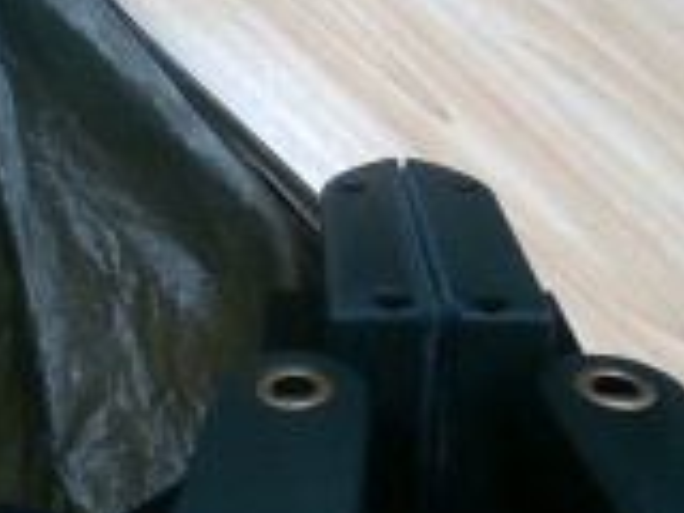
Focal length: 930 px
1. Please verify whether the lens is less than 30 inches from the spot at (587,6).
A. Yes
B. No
A.
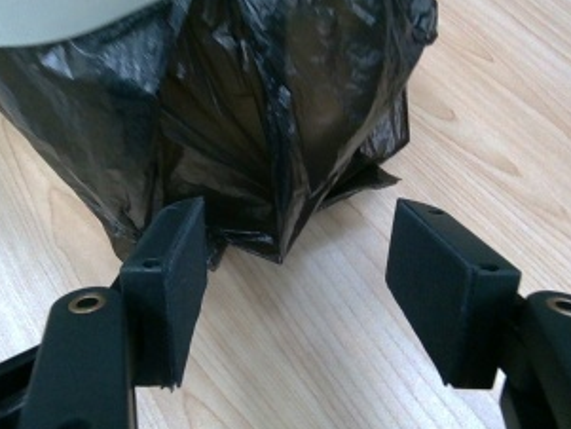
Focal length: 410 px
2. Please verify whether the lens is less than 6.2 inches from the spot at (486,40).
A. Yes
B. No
B.
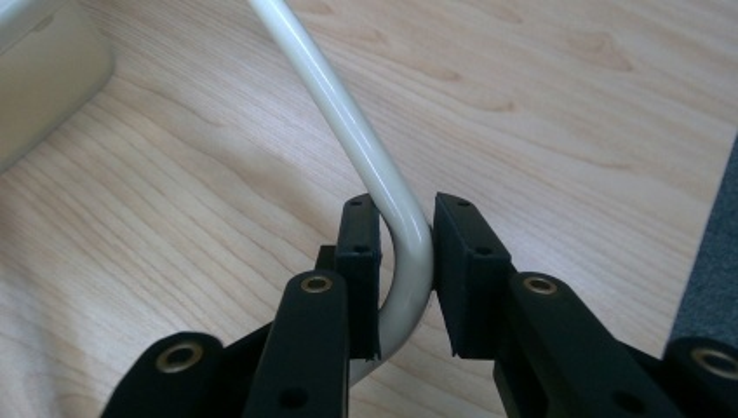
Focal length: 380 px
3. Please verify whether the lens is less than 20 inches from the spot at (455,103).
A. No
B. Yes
B.
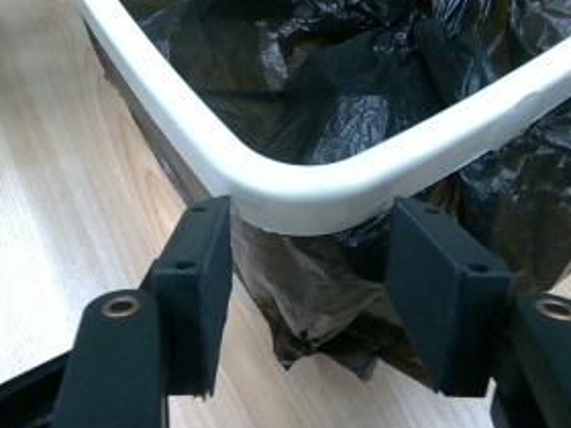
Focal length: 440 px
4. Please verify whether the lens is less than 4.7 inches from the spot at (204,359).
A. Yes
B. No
A.
